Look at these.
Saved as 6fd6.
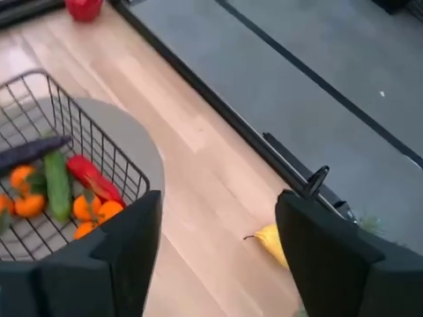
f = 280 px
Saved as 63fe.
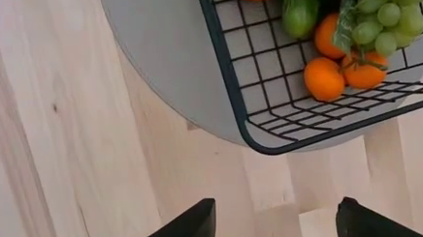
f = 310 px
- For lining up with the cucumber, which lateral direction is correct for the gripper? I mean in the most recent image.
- Right.
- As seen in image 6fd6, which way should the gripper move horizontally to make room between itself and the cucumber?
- Right.
